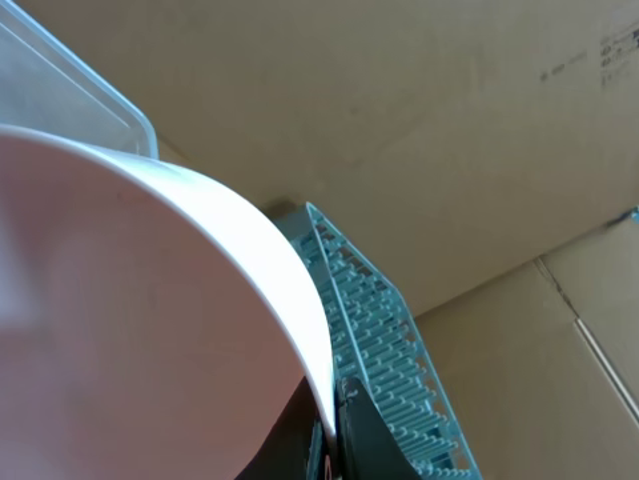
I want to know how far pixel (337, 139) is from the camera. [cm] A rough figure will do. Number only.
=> 70
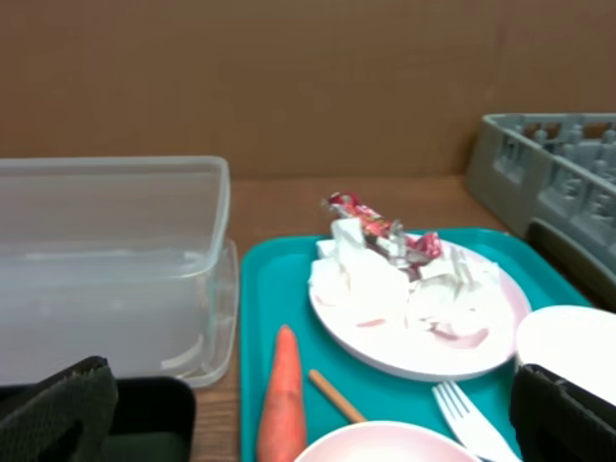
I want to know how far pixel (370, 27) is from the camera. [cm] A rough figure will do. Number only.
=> 54
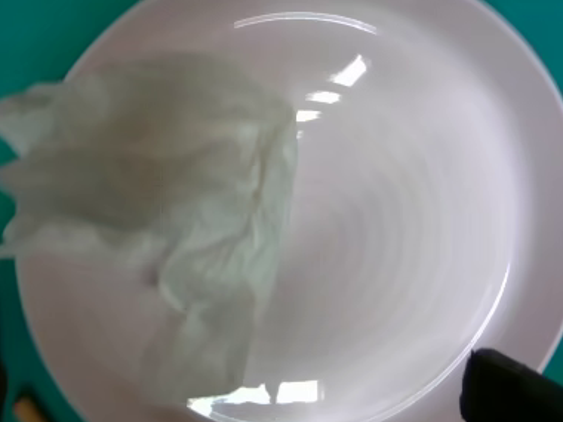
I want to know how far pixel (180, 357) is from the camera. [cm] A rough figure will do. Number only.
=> 17
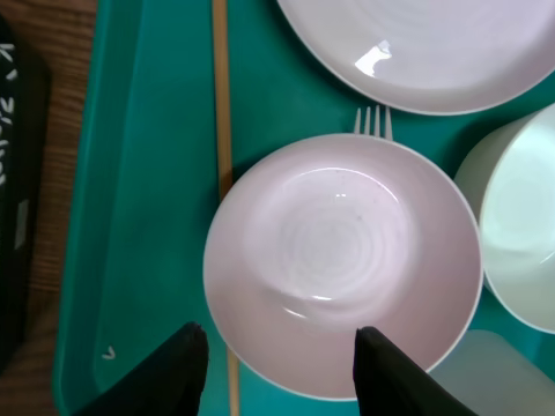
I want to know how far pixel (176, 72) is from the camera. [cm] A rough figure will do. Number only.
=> 19
